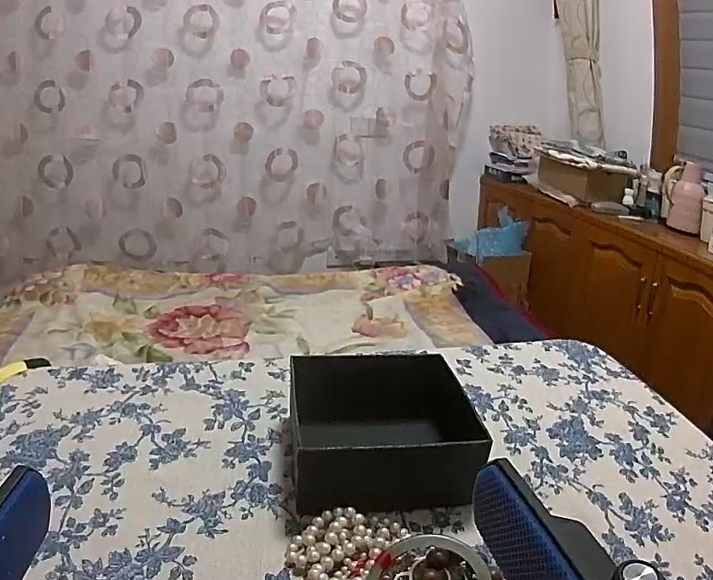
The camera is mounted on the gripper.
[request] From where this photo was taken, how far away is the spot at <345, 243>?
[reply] 239 centimetres
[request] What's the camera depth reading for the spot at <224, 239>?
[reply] 223 centimetres
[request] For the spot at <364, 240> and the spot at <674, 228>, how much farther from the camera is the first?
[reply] 77 centimetres
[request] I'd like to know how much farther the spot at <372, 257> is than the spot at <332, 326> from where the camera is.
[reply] 113 centimetres
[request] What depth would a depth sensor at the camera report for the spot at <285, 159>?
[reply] 219 centimetres
